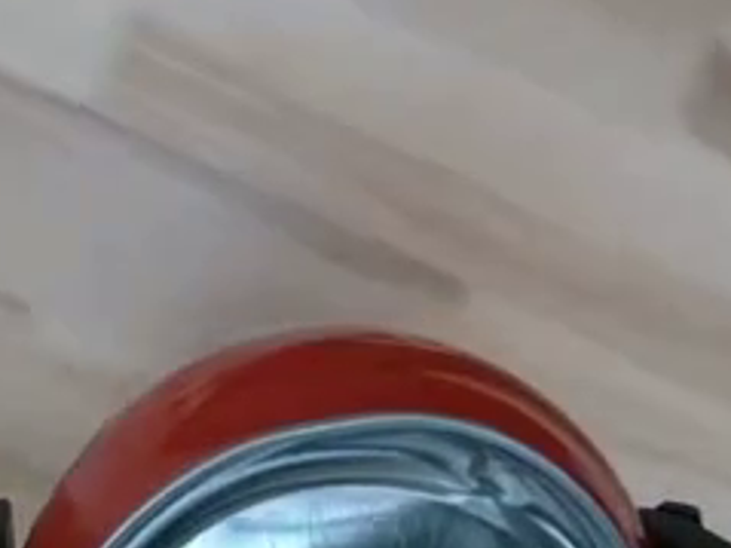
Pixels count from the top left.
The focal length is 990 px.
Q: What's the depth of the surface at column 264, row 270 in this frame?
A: 8.5 in
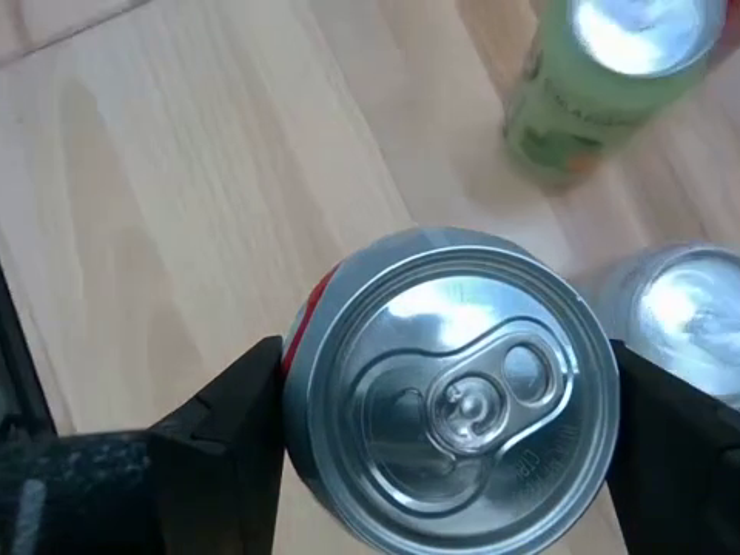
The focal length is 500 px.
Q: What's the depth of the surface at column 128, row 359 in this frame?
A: 10.1 in
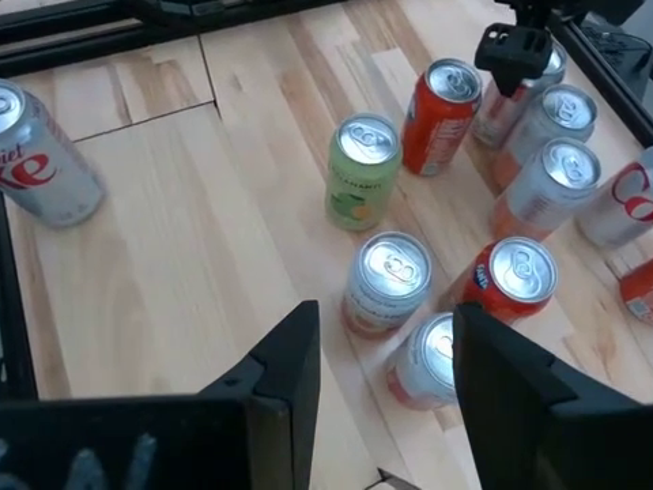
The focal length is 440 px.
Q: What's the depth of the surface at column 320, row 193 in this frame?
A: 19.4 in
